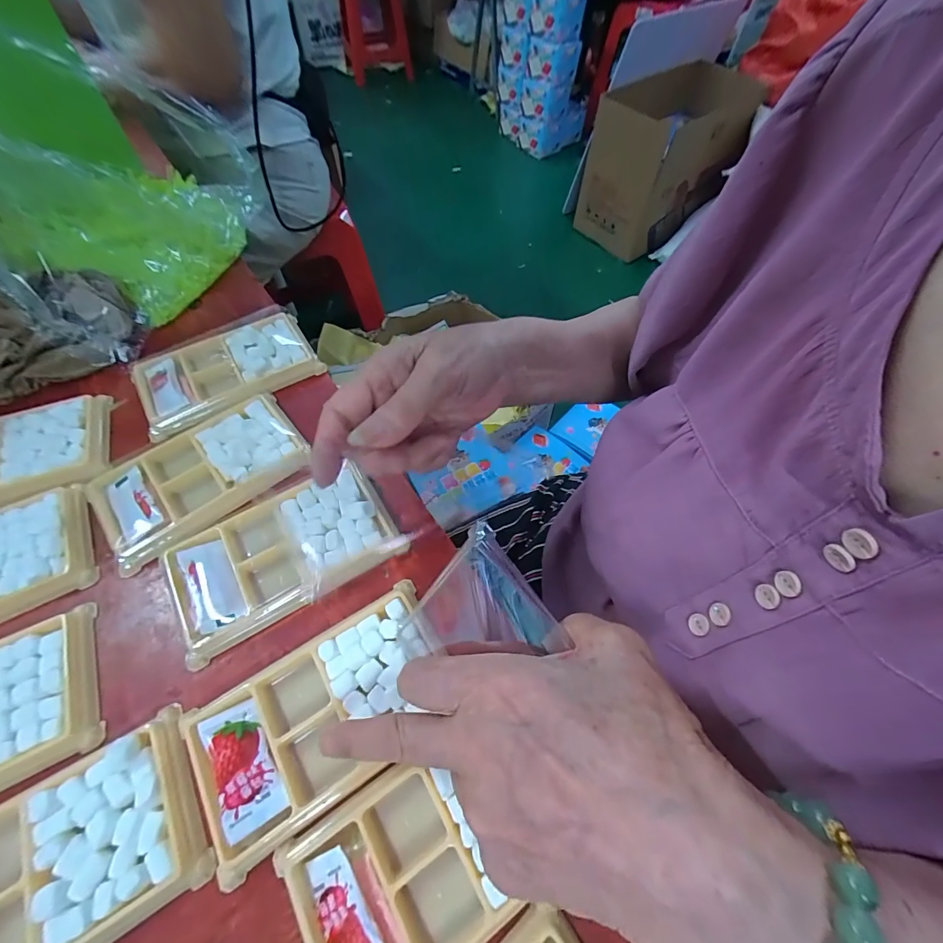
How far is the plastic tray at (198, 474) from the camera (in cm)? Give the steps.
Opposite edges: (104, 534), (288, 419)
Real size ≈ 15.3 cm
Size in the image = √((288 − 104)² + (534 − 419)²) = 217 px
Focal length ≈ 410 px
Distance from the camera = focal length × real size ÷ size in the image = 410 × 15.3 ÷ 217 = 28.9 cm
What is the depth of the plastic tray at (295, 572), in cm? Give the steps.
Opposite edges: (176, 614), (379, 498)
Real size ≈ 14.9 cm
Size in the image = √((379 − 176)² + (614 − 498)²) = 234 px
Distance from the camera = focal length × real size ÷ size in the image = 410 × 14.9 ÷ 234 = 26.1 cm
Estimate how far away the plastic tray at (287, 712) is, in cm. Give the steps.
Opposite edges: (411, 582), (222, 890)
Real size ≈ 19.2 cm
Size in the image = √((411 − 222)² + (890 − 582)²) = 361 px
Distance from the camera = focal length × real size ÷ size in the image = 410 × 19.2 ÷ 361 = 21.8 cm
